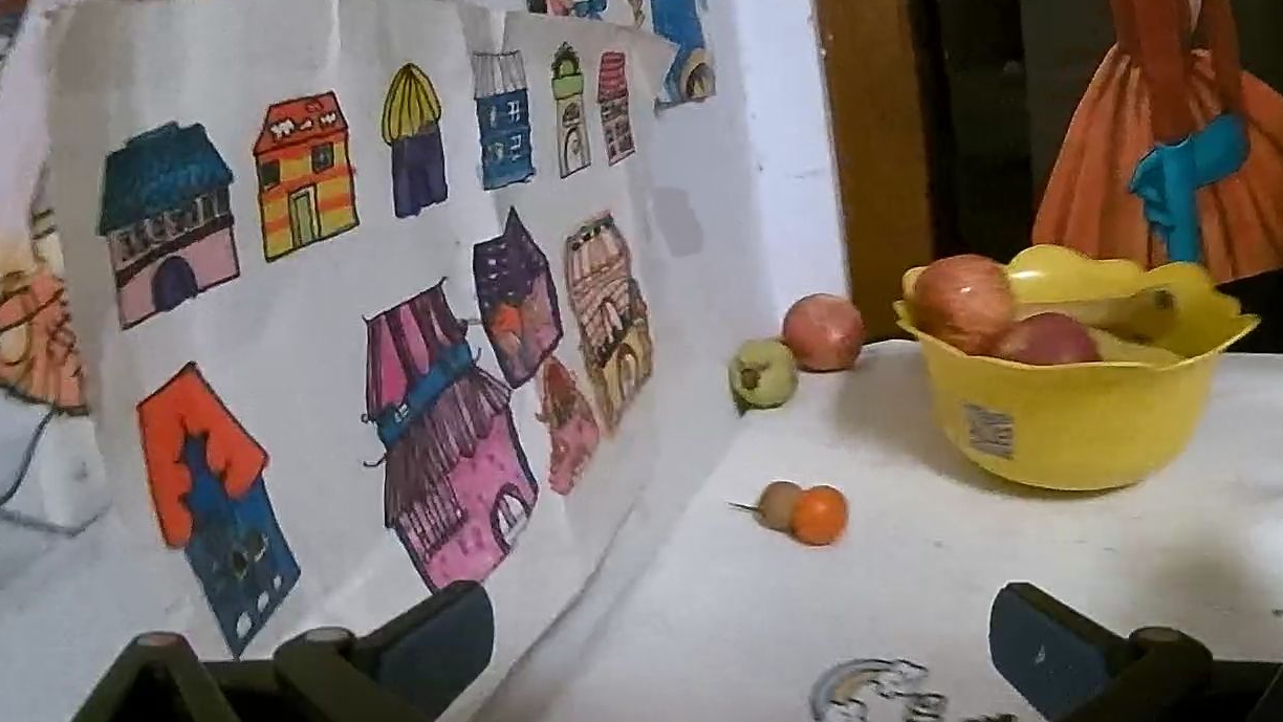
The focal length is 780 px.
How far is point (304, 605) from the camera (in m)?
0.209
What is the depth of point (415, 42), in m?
0.243
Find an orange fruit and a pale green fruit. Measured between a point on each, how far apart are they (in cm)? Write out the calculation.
Orange fruit: at (819, 517), depth ≈ 40.9 cm
Pale green fruit: at (761, 370), depth ≈ 56.9 cm
Difference across the image ≈ 8.8 cm
Depth difference = 56.9 − 40.9 = 16.0 cm
Total distance = √(difference across the image² + depth difference²) = √(8.8² + 16.0²) = 18.3 cm
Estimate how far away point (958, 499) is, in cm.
43.8
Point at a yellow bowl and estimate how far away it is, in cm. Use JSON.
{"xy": [1069, 427], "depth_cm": 37.3}
